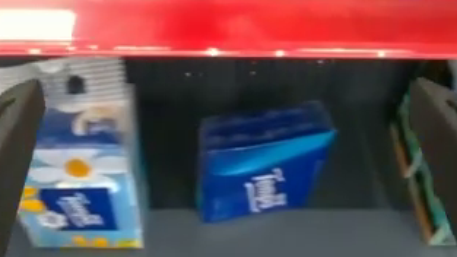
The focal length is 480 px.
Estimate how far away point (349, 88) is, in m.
0.72
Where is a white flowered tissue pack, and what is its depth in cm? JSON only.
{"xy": [79, 193], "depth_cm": 50.5}
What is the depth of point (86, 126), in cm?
46.9
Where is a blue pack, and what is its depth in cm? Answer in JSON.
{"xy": [265, 162], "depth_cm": 54.2}
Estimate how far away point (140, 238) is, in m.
0.58
